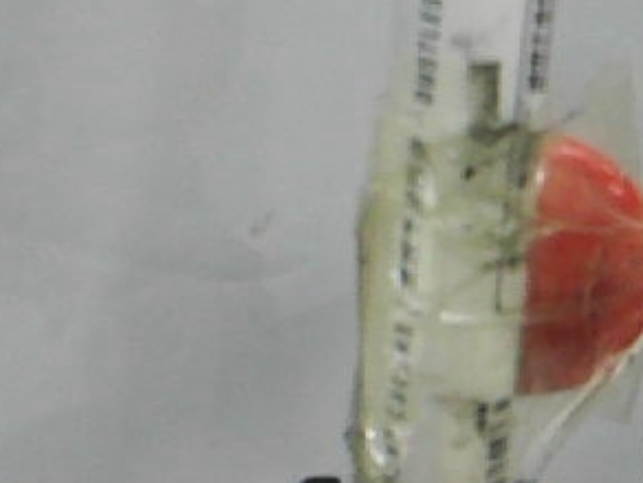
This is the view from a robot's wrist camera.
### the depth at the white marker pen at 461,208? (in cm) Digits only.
8.6

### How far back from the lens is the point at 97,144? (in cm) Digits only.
13.4

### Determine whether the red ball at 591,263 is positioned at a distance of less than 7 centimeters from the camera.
No.

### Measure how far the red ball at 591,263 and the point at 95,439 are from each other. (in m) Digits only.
0.080

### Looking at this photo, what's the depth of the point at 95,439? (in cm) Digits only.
15.1

